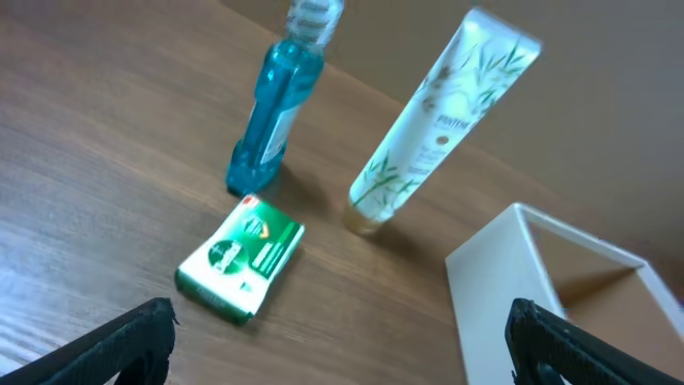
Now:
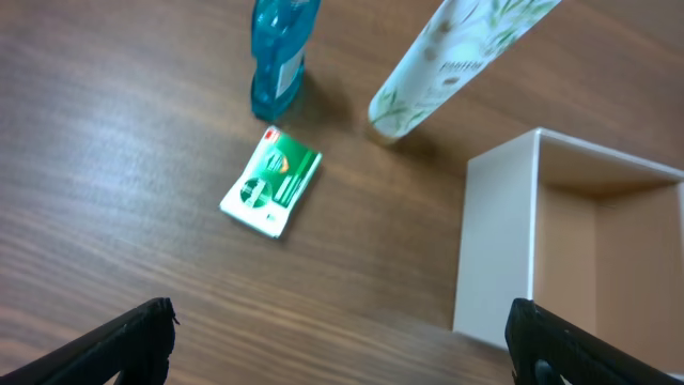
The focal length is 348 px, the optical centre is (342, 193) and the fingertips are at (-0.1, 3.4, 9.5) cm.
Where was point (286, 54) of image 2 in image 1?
[292, 99]
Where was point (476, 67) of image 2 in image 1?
[462, 129]
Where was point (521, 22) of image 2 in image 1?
[498, 84]
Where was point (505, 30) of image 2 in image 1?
[487, 89]
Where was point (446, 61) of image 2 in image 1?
[440, 114]
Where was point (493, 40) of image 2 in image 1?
[478, 98]
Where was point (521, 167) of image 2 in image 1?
[508, 243]
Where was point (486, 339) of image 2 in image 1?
out of view
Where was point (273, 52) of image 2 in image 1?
[280, 92]
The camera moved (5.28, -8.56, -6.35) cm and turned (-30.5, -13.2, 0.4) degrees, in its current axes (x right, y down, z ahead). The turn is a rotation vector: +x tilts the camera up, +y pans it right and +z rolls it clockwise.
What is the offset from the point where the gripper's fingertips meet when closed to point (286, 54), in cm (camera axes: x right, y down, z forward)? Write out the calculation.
In image 1: (292, 99)
Lens distortion: small
Corrected for the turn = (292, 99) rotated by (30.5, 13.2, -0.4) degrees = (370, -161)
Parallax in y = -161 - 54 = -215 px
Pixels from centre = -161 - 193 = -354 px
Depth = (focal length * move down - pixels from centre * move ahead) / parallax = (348 * (-8.56) - (-354) * (-6.35)) / (-215) = (-2978.88 - 2247.9) / (-215) = -5226.78 / (-215) = 24.3 cm
Right of the camera = (x - centre x) * depth / focal length = (286 - 342) * 24.3 / 348 = -3.9 cm
Down from the camera = (y - centre y) * depth / focal length = (54 - 193) * 24.3 / 348 = -9.7 cm
From the fingertips = (right, down, depth) - fingertips = (-3.9, -9.7, 24.3) - (-0.1, 3.4, 9.5) = (-3.8, -13.1, 14.8) cm
Between the fingers? no
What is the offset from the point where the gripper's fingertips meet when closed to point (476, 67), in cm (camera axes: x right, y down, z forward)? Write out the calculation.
In image 1: (462, 129)
Lens distortion: small
Corrected for the turn = (462, 129) rotated by (30.5, 13.2, -0.4) degrees = (623, -142)
Parallax in y = -142 - 67 = -209 px
Pixels from centre = -142 - 193 = -335 px
Depth = (focal length * move down - pixels from centre * move ahead) / parallax = (348 * (-8.56) - (-335) * (-6.35)) / (-209) = (-2978.88 - 2127.25) / (-209) = -5106.13 / (-209) = 24.4 cm
Right of the camera = (x - centre x) * depth / focal length = (476 - 342) * 24.4 / 348 = 9.4 cm
Down from the camera = (y - centre y) * depth / focal length = (67 - 193) * 24.4 / 348 = -8.8 cm
From the fingertips = (right, down, depth) - fingertips = (9.4, -8.8, 24.4) - (-0.1, 3.4, 9.5) = (9.5, -12.2, 14.9) cm
Between the fingers? no
